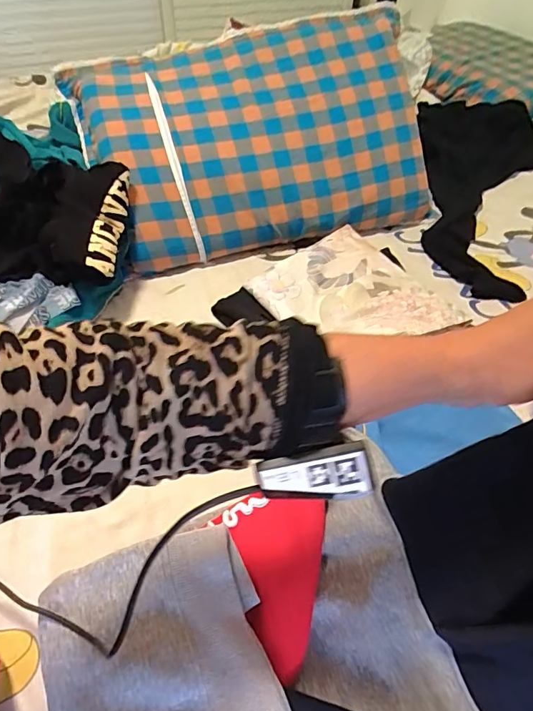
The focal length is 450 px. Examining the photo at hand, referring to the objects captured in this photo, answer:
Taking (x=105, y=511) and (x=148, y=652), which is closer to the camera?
(x=148, y=652)

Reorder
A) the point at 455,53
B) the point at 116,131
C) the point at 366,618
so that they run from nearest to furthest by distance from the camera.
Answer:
the point at 366,618 < the point at 116,131 < the point at 455,53

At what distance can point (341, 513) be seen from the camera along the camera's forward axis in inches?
17.22

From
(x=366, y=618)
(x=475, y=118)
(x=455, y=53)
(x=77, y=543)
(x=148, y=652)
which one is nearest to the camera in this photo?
(x=148, y=652)

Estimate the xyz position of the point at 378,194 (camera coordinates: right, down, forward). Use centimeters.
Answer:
(20.5, -29.6, 87.6)

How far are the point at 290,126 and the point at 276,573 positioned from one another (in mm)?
742

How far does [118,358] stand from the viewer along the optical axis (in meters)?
0.241

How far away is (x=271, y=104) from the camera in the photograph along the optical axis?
830mm

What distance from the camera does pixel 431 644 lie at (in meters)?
0.374

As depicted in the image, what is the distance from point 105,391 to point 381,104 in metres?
0.866

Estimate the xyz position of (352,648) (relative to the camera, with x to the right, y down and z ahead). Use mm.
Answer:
(75, 260, 387)

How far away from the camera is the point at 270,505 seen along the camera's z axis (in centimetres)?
45.9

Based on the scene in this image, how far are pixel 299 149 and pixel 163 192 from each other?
260mm

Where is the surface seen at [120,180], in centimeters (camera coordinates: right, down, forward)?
(-23.0, -26.9, 70.4)

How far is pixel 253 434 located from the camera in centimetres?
27.0

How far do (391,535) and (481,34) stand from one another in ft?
5.562

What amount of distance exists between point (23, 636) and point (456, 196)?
1043mm

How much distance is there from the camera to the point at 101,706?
0.318m

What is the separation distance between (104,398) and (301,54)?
0.878 m

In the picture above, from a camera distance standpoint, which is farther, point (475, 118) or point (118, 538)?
point (475, 118)

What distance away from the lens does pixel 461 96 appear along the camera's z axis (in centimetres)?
131.1

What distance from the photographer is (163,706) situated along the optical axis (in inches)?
12.71

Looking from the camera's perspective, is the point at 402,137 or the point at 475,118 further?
the point at 475,118
